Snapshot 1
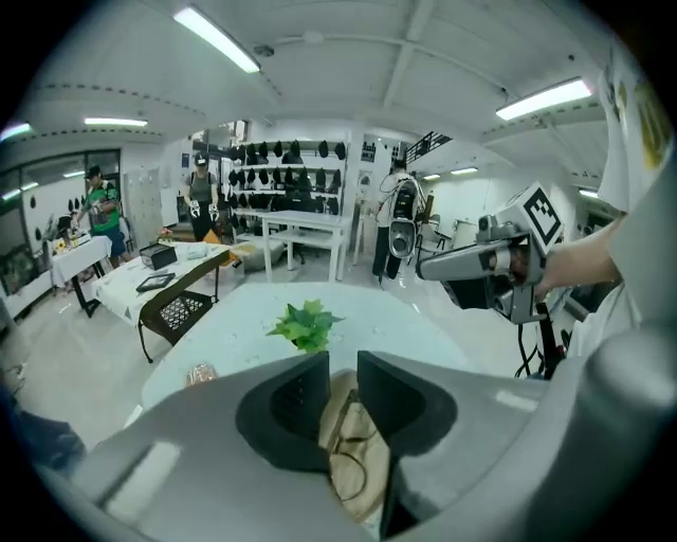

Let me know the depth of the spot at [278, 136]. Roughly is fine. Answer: Approximately 5.1 metres.
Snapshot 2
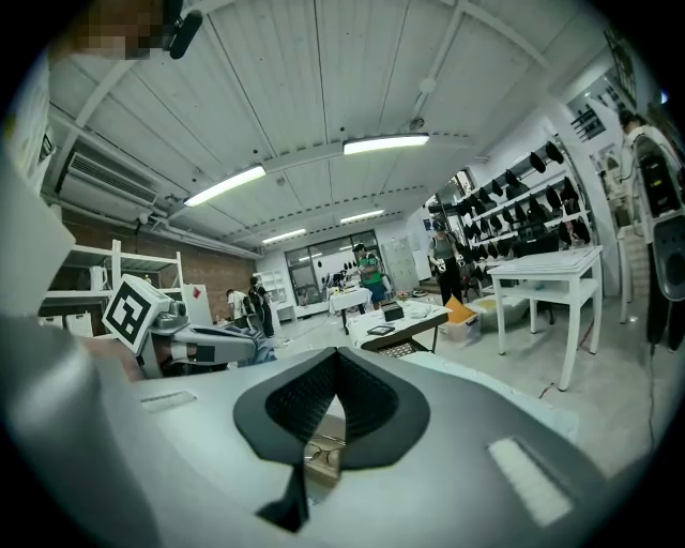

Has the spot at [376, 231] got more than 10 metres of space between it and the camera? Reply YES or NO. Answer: NO.
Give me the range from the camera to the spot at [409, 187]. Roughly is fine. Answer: Approximately 3.8 metres.
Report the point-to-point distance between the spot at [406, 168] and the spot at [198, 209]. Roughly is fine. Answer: Approximately 4.2 metres.
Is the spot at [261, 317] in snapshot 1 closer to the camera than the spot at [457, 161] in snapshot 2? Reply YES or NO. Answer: YES.
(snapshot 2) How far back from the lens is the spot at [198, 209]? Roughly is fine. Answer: Approximately 2.4 metres.
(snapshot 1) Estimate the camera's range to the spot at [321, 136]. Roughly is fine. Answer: Approximately 4.8 metres.
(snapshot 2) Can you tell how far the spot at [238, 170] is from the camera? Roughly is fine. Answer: Approximately 1.9 metres.
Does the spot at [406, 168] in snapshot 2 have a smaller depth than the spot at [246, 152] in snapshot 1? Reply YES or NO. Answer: NO.
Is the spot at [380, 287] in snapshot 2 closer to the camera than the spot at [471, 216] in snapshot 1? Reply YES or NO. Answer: YES.
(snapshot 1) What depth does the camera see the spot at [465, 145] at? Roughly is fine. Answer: Approximately 2.6 metres.
